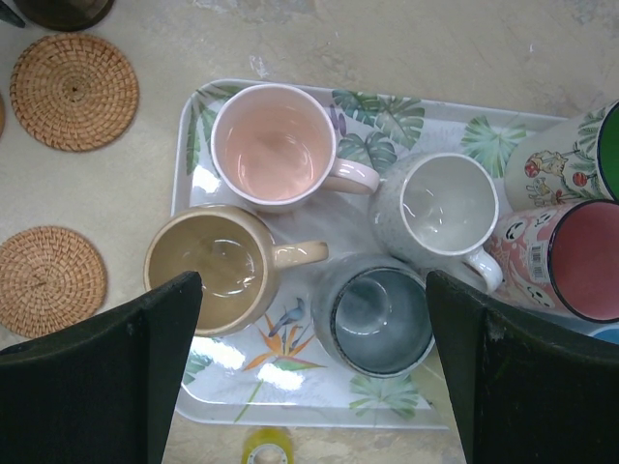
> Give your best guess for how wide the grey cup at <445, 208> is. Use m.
about 0.091 m
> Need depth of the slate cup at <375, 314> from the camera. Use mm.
about 351 mm
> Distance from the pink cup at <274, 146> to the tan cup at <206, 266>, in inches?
about 4.8 in
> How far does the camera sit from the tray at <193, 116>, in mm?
about 344 mm
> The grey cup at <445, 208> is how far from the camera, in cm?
about 36.1 cm
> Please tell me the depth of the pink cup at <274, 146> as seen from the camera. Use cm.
about 34.1 cm
